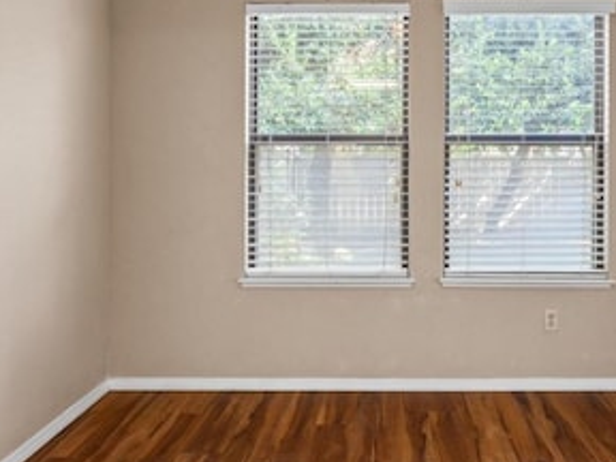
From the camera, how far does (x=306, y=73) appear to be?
11.9 feet

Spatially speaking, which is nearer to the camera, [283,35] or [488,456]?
[488,456]

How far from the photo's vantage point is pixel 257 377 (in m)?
3.83

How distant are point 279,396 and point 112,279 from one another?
1.17m

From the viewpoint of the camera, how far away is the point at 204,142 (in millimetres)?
3741

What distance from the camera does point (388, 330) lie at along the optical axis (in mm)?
3714

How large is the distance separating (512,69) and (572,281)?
1255mm

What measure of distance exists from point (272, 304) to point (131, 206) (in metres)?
0.99

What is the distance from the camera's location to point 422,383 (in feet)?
12.1

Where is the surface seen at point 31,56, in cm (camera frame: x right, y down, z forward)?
(-122, -80, 298)

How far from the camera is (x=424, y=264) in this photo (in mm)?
3643

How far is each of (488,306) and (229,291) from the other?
1487mm

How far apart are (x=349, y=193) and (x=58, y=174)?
1501 mm

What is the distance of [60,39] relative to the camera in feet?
10.6

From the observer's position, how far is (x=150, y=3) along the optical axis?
370 cm

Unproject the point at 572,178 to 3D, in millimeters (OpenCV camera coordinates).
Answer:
(1523, -301, 3491)

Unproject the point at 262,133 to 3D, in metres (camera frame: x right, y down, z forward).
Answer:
(-0.25, -0.57, 3.71)

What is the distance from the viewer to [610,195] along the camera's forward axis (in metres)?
3.45

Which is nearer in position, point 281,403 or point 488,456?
point 488,456

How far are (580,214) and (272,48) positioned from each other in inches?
79.5

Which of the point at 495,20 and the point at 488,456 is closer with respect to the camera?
the point at 488,456
